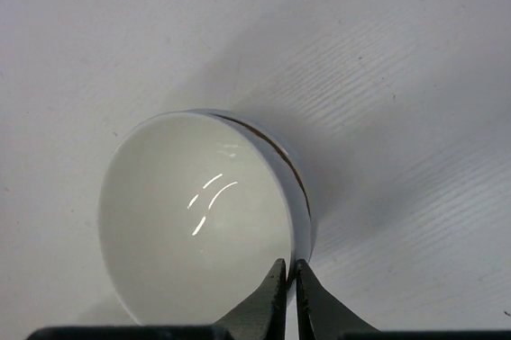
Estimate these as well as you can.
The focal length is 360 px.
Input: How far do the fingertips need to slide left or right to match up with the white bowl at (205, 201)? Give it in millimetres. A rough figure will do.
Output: 56 millimetres to the left.
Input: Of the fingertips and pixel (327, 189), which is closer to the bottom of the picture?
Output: The fingertips.
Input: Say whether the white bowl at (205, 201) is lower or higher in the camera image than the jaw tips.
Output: Higher.
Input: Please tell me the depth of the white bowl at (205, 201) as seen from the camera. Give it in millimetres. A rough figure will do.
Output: About 224 millimetres.
